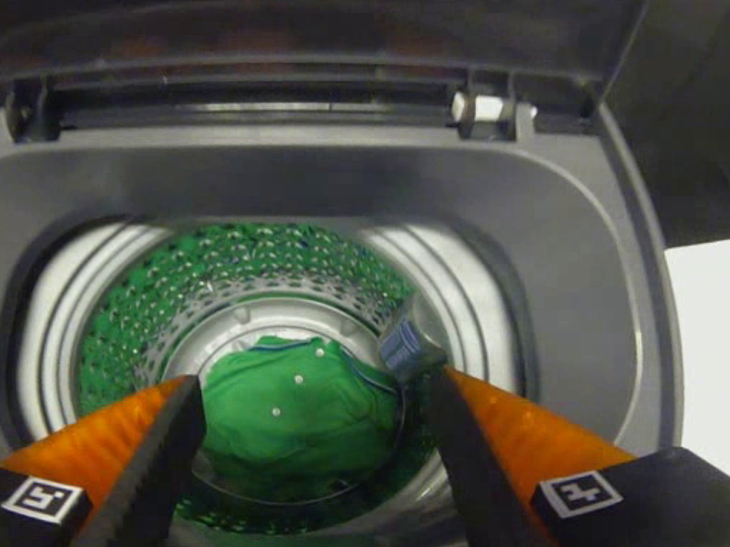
which nearer pixel column 140, row 24 or the steel drum located at column 249, row 276: pixel column 140, row 24
range to pixel column 535, row 53: 184 mm
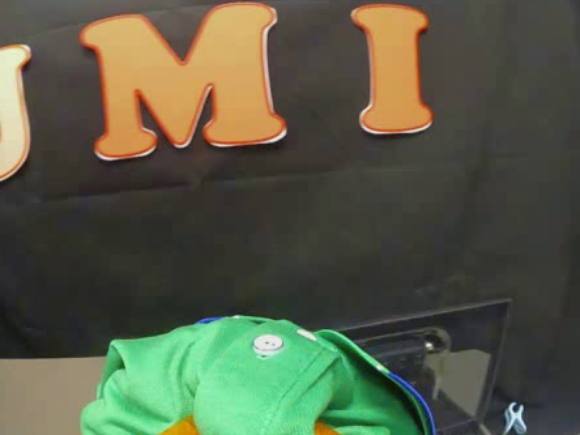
which nearer the bunched green garment located at column 268, row 393 or pixel column 160, row 24: the bunched green garment located at column 268, row 393
range to pixel column 579, row 252: 949 mm
